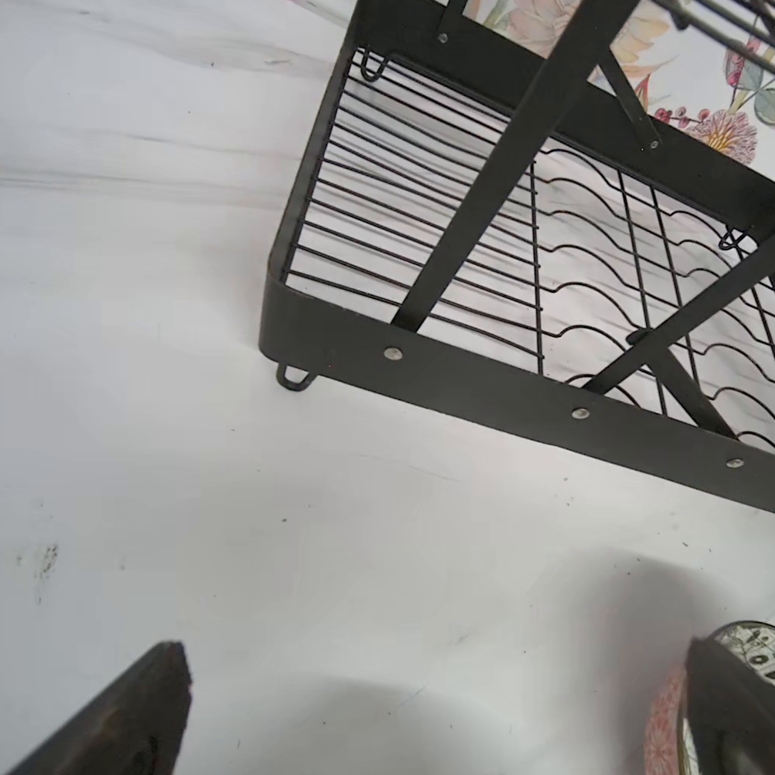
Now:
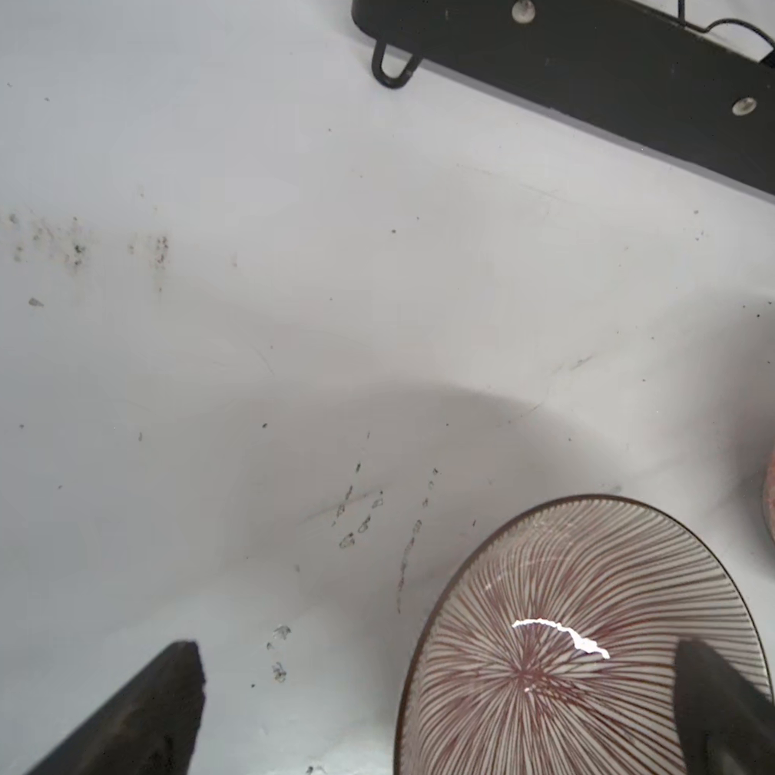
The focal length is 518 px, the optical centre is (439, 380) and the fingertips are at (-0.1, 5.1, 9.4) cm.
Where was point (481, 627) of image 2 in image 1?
out of view
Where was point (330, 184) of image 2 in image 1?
[228, 481]
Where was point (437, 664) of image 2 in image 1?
out of view
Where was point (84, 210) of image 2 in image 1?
out of view
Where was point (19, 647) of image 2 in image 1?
out of view
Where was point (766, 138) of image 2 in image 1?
[605, 433]
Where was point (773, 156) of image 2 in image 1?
[615, 445]
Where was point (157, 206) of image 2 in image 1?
[50, 515]
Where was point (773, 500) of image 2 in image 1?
out of view
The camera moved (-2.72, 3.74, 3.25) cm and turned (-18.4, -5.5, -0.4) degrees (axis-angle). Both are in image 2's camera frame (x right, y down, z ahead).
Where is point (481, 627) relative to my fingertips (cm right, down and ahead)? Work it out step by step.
Match in image 1: out of view, so can't triangulate
Estimated depth ≈ 18.0 cm
Right of the camera ≈ 1.5 cm
Down from the camera ≈ 8.0 cm
Offset = (right, down, depth) - fingertips = (1.5, 8.0, 18.0) - (-0.1, 5.1, 9.4) = (1.6, 2.9, 8.6) cm
Between the fingers? no
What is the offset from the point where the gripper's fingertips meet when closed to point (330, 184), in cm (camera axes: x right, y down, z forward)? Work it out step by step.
Match in image 1: (228, 481)
Lens distortion: small, but non-square pixels can throw off triangulation
Estimated depth ≈ 20.4 cm
Right of the camera ≈ -4.3 cm
Down from the camera ≈ -7.2 cm
Offset = (right, down, depth) - fingertips = (-4.3, -7.2, 20.4) - (-0.1, 5.1, 9.4) = (-4.2, -12.3, 11.0) cm
Between the fingers? no
